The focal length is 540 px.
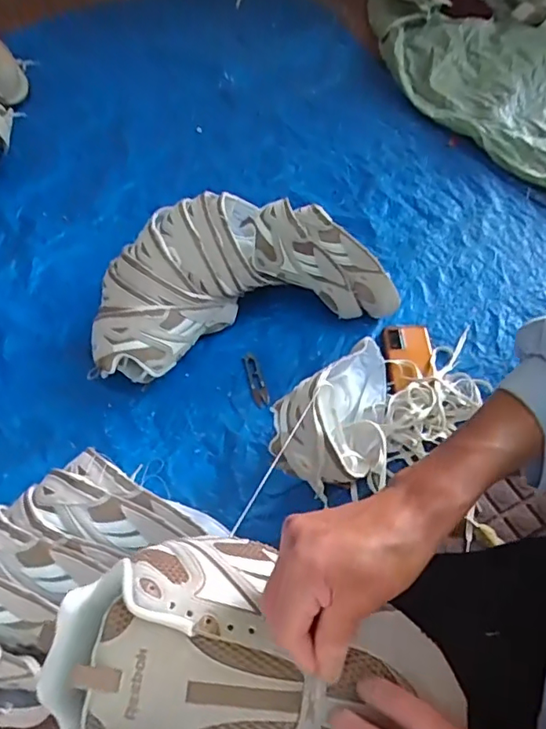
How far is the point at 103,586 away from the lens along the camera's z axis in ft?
1.151

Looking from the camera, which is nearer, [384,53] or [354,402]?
[354,402]

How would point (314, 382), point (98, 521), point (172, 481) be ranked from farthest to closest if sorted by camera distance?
point (172, 481) → point (314, 382) → point (98, 521)

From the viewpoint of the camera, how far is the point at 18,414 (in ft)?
2.777

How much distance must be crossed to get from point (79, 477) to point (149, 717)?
0.359 meters

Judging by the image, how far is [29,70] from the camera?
142.8 centimetres

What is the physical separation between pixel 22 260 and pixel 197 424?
1.715 ft

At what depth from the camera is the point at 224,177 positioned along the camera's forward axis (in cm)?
119.3

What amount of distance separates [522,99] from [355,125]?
404 mm

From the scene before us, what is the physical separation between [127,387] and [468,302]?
0.604 meters

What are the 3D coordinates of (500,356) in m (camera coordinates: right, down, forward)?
(0.374, -0.014, 0.883)

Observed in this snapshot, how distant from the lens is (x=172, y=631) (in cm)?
30.8

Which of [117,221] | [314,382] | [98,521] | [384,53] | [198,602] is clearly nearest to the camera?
[198,602]

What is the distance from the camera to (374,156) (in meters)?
1.178

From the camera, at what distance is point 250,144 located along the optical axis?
1.193 metres

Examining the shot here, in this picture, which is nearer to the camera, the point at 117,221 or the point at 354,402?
the point at 354,402

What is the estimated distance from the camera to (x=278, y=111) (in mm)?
1256

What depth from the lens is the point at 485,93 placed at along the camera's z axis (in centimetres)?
129.2

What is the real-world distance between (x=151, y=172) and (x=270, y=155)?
0.262 meters

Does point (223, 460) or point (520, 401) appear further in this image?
point (223, 460)

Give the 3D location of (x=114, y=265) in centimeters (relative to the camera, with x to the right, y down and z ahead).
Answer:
(-24.7, -15.4, 83.3)

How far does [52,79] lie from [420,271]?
118.3 cm

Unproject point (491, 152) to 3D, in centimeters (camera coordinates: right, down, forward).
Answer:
(46.7, -45.2, 114.6)
